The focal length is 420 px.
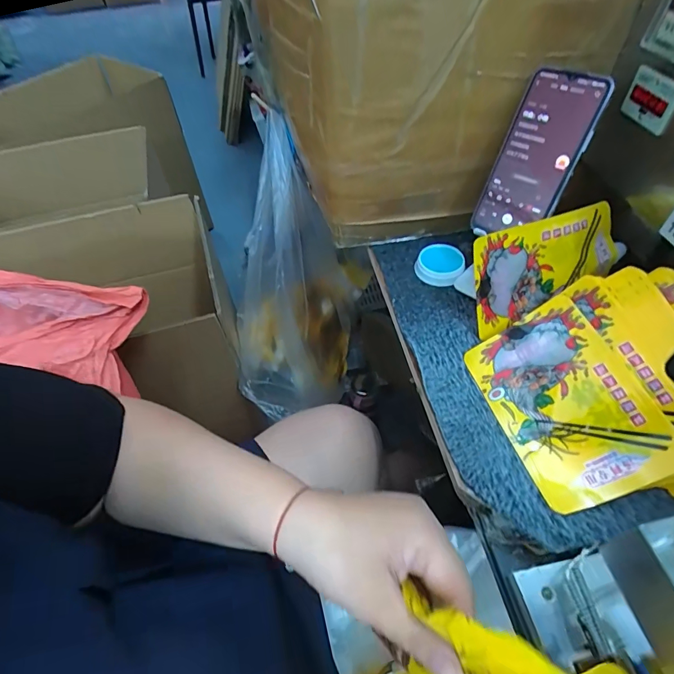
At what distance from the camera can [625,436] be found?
13.96 inches

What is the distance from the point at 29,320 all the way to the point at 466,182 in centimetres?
58.7

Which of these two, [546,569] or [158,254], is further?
[158,254]

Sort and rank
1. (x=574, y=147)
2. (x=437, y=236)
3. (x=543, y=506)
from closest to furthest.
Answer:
(x=543, y=506) → (x=574, y=147) → (x=437, y=236)

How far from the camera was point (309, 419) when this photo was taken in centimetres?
55.4

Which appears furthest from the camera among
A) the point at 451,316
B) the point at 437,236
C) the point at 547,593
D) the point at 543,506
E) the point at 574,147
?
the point at 437,236

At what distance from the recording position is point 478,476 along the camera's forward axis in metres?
0.372

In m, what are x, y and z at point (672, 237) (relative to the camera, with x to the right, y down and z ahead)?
(0.316, -0.094, 0.392)

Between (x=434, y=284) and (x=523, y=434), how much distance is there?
211 mm

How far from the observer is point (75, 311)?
49.9 centimetres

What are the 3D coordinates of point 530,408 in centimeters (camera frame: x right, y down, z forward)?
(18.5, 6.8, 39.7)

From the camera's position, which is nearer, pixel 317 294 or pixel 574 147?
pixel 574 147

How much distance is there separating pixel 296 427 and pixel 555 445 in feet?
0.998

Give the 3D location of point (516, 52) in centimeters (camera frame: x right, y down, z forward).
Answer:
(16.8, -26.6, 39.1)

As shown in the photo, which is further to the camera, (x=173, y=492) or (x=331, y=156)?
(x=331, y=156)

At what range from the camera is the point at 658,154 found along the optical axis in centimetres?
45.4

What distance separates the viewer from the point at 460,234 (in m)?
0.570

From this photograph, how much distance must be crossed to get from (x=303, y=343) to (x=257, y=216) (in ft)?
0.966

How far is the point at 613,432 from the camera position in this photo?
359mm

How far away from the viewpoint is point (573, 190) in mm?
496

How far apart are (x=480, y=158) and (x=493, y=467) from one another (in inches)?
13.20

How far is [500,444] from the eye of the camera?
15.39 inches

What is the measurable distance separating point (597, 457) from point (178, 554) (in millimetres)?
375
